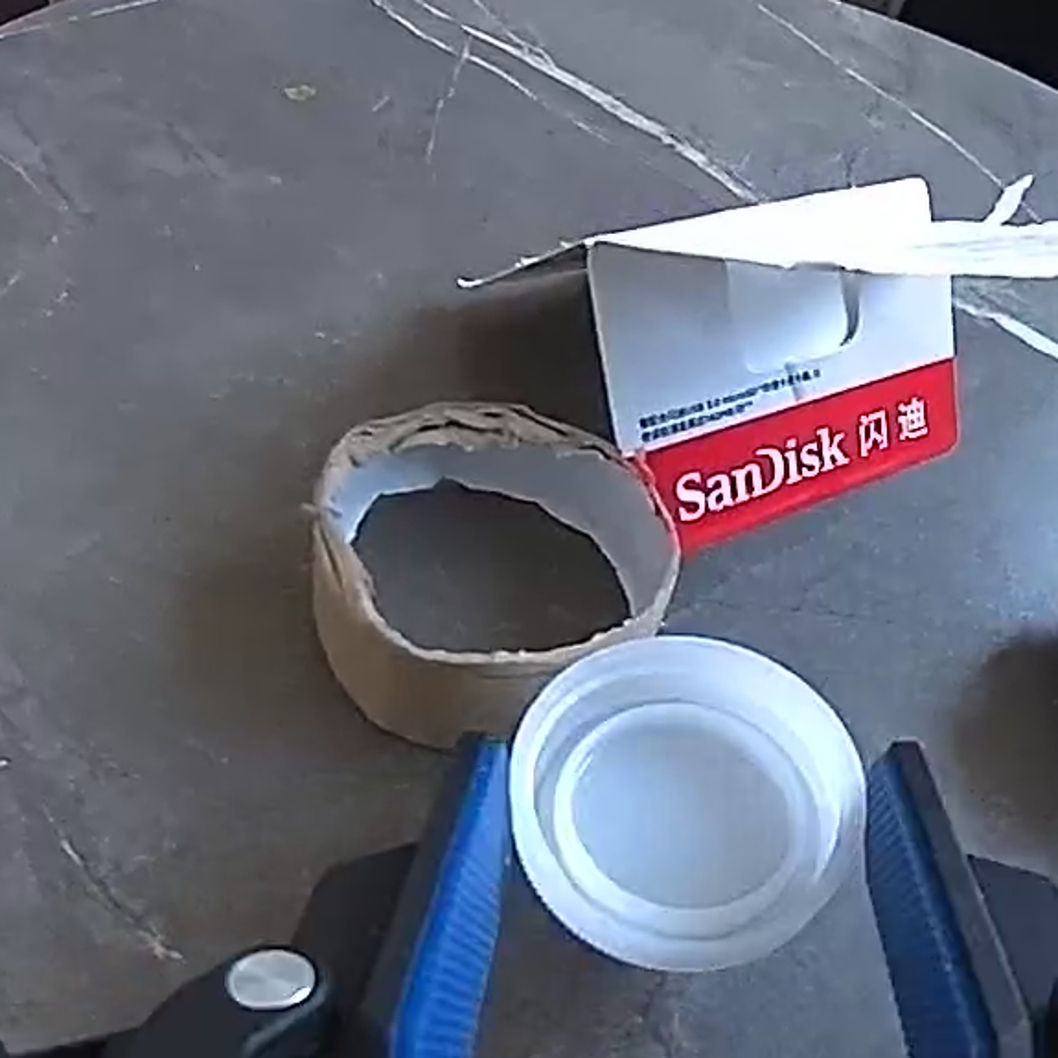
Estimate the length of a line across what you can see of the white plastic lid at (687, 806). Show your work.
Physical span ~ 3.9 cm
Opposite edges: (687, 637), (687, 974)
Span in the image = 974 - 637 = 337 px
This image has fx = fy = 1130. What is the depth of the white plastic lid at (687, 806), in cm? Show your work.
Depth = focal length * physical span / span in the image = 1130 * 3.9 / 337 = 13.1 cm
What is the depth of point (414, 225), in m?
0.213
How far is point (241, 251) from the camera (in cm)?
19.6
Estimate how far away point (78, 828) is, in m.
0.120
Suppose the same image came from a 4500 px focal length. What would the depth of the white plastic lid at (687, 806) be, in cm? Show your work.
Depth = focal length * physical span / span in the image = 4500 * 3.9 / 337 = 52.1 cm
